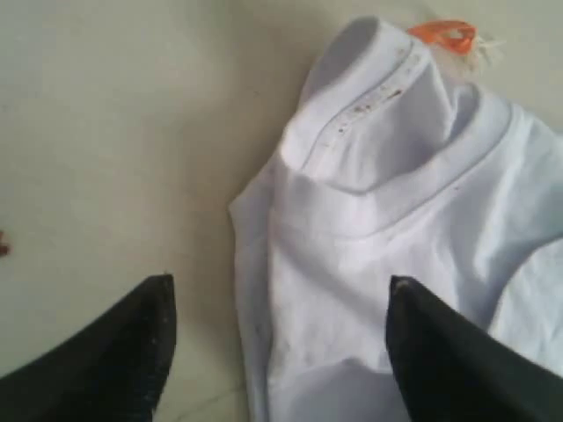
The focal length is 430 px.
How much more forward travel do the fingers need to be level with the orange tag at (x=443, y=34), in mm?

Roughly 123 mm ahead of the tips.

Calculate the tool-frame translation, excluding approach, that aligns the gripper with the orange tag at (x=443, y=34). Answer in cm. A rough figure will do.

Move the gripper 8 cm right and 7 cm up.

